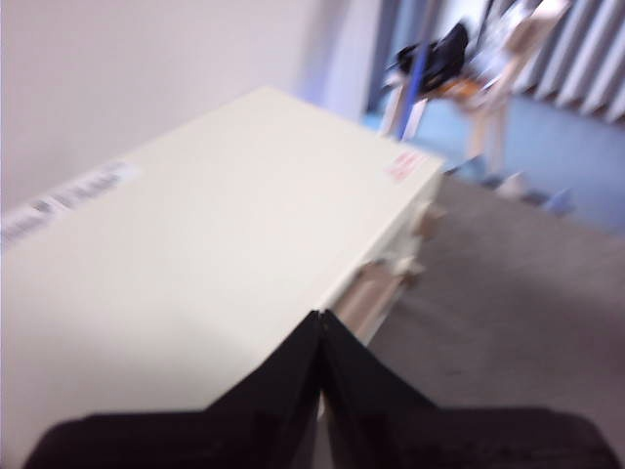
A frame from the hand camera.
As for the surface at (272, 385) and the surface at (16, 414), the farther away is the surface at (16, 414).
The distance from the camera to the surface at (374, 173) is 36.6 centimeters.
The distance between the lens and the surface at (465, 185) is 72.2 centimeters.
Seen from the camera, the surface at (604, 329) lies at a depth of 52.7 centimeters.
